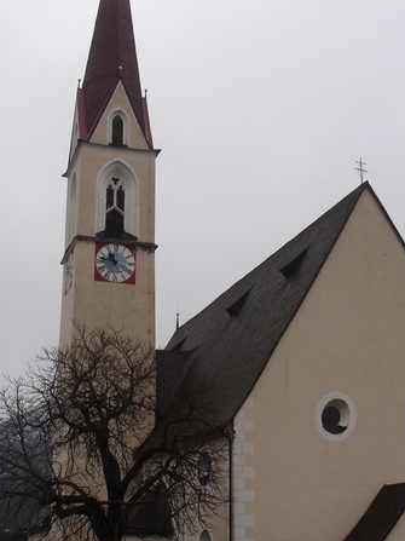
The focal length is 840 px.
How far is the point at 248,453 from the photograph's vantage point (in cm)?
2493

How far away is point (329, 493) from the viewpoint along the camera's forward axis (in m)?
25.3

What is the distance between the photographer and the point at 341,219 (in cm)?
2850

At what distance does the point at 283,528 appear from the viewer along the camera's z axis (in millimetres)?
24576

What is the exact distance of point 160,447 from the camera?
22.1 metres

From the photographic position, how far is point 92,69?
138 feet

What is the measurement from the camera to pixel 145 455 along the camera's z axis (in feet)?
71.2

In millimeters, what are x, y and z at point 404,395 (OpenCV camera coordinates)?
(6536, 4034, 27238)

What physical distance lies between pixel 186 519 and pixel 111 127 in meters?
21.0

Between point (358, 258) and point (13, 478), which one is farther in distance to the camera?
point (358, 258)

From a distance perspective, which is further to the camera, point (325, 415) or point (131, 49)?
point (131, 49)

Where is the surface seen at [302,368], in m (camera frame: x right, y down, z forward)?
(3.15, 3.08, 26.38)

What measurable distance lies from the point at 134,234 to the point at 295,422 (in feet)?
48.3

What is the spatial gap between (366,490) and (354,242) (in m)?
8.04

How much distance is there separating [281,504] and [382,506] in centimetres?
307

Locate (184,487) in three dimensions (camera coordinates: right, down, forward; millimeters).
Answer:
(-496, 5931, 22861)

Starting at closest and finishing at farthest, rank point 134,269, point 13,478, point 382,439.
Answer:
point 13,478 → point 382,439 → point 134,269

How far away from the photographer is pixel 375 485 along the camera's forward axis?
25901mm

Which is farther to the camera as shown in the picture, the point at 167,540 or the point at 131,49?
the point at 131,49

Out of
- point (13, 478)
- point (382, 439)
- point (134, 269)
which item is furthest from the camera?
point (134, 269)

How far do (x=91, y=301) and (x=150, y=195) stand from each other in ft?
19.7

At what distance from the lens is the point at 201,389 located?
29940mm

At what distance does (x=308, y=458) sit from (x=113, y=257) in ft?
49.0
